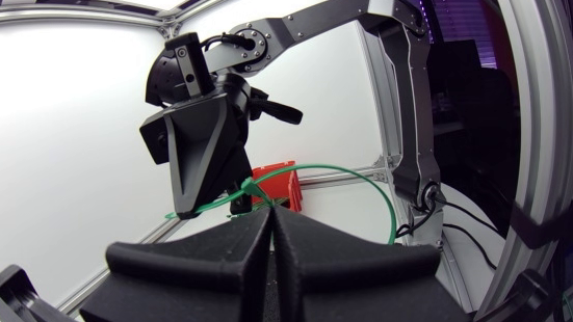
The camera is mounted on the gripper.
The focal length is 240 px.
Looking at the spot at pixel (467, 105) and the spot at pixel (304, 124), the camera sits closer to the spot at pixel (304, 124).
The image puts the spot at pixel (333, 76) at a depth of 719 mm.
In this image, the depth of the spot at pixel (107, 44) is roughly 529 mm.
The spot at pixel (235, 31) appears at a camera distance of 231 mm.
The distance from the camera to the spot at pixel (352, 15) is 263 mm.
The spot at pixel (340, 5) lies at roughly 256 mm from the camera.
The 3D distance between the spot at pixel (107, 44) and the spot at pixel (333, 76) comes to 761 mm.
